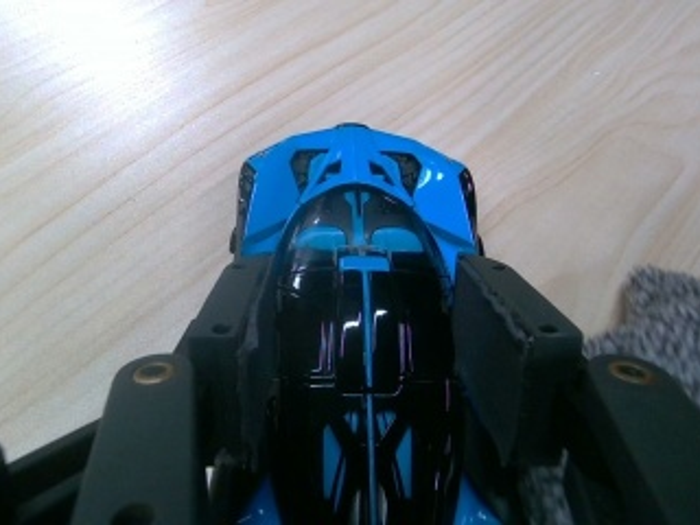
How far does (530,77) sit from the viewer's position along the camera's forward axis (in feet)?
0.656

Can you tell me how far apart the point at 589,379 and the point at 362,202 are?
67 mm

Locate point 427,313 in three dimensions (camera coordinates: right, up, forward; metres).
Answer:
(0.015, -0.010, 0.096)

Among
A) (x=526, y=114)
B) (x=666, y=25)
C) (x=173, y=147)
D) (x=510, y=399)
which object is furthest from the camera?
(x=666, y=25)

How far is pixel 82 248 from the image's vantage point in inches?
5.56

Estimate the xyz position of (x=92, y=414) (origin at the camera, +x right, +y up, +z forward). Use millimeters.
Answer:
(-67, -40, 120)

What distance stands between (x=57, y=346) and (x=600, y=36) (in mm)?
247

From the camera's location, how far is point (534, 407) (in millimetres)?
71

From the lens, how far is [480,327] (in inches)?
3.28

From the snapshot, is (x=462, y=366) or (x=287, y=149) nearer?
(x=462, y=366)

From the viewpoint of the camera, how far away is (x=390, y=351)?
0.090m

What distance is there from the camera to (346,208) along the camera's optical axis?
0.116 m

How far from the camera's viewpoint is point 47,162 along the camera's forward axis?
15.4cm

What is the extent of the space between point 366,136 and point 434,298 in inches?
2.46

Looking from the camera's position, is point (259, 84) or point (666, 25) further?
point (666, 25)

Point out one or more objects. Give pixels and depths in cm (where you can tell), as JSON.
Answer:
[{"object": "toy car", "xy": [353, 206], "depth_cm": 11.6}, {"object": "nubbly cloth", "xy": [681, 329]}]

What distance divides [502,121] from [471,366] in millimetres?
128

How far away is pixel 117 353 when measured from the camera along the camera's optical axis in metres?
0.128
